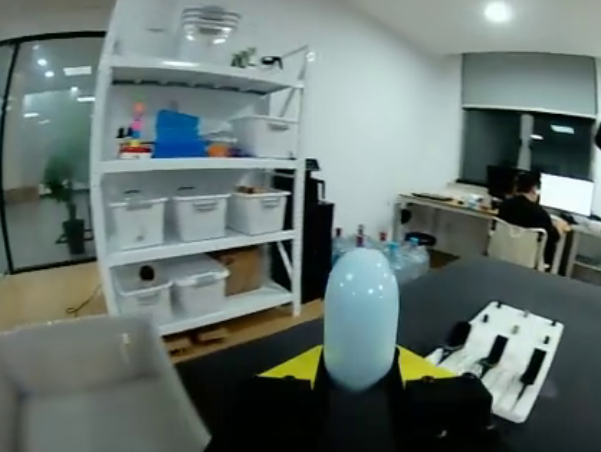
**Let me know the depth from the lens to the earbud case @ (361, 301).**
From the lens, the earbud case @ (361, 301) is about 0.09 meters away.

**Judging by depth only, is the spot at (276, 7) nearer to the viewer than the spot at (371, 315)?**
nope

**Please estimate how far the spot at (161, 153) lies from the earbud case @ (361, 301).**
Taking depth into account, the spot at (161, 153) and the earbud case @ (361, 301) are 1.48 meters apart.

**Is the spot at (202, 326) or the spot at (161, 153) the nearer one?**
The spot at (202, 326) and the spot at (161, 153) differ in depth, and the closer of them is the spot at (161, 153).

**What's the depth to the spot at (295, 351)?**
Measured from the camera, the spot at (295, 351) is 0.39 meters away.

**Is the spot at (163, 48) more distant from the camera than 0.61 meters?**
yep

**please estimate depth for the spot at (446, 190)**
Relative to the camera, the spot at (446, 190) sits at a depth of 3.15 meters.

